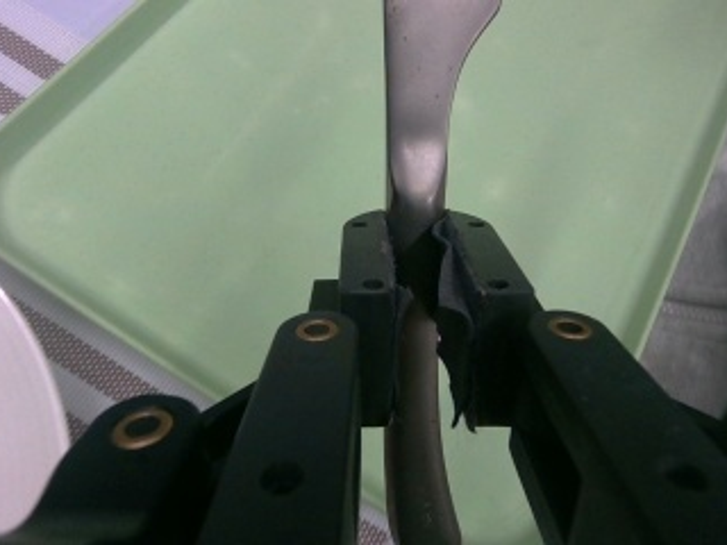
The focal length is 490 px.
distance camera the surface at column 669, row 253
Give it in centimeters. approx. 23.0cm
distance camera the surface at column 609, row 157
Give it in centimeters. approx. 25.1cm
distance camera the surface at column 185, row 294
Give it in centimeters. approx. 19.8cm
